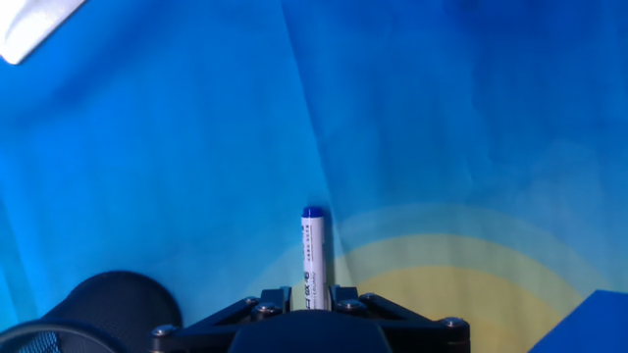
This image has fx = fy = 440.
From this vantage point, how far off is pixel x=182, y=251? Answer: ~30.5 centimetres
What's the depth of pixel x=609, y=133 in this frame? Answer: ~32.7 centimetres
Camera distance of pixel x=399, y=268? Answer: ~31.9 centimetres
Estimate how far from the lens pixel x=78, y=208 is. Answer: ~29.7 centimetres
